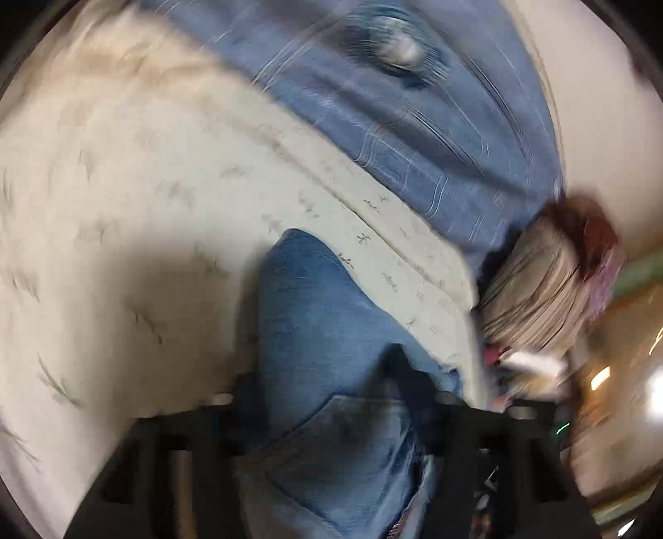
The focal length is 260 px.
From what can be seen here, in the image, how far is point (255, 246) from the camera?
15.9cm

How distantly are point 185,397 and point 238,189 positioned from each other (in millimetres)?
136

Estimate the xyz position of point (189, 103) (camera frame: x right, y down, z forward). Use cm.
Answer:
(-11.7, -14.9, 14.6)

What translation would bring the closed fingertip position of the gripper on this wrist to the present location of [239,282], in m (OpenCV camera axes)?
(-0.053, -0.036, 0.012)

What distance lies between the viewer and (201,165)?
145 millimetres

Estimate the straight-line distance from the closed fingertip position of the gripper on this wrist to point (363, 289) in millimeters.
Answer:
108

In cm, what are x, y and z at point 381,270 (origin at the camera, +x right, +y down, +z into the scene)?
(5.4, -1.5, 26.5)

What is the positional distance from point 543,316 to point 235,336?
650 millimetres

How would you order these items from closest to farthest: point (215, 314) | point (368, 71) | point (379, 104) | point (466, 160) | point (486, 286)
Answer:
point (215, 314) < point (368, 71) < point (379, 104) < point (466, 160) < point (486, 286)

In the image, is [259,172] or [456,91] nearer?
[259,172]

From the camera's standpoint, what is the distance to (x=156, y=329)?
100mm

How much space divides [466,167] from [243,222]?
0.362 m

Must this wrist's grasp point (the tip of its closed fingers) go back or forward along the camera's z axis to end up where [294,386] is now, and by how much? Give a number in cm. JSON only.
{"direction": "back", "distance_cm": 3.1}

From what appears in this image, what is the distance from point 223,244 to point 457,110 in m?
0.370

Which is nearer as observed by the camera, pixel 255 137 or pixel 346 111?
pixel 255 137

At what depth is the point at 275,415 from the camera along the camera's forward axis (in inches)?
3.72

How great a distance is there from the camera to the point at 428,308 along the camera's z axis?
1.049ft

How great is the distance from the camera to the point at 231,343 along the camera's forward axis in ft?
0.418

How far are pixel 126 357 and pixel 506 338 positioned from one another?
66.9cm

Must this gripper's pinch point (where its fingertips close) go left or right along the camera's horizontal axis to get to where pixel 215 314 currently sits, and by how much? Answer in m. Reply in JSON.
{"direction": "left", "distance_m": 0.061}

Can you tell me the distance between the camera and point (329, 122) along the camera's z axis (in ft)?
0.820

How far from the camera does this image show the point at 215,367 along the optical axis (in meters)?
0.116

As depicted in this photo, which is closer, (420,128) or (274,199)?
(274,199)

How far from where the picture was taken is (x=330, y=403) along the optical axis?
0.324ft

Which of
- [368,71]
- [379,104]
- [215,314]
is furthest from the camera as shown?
[379,104]

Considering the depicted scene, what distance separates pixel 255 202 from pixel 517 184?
0.494 metres

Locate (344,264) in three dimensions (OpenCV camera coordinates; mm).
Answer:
(12, -17, 221)
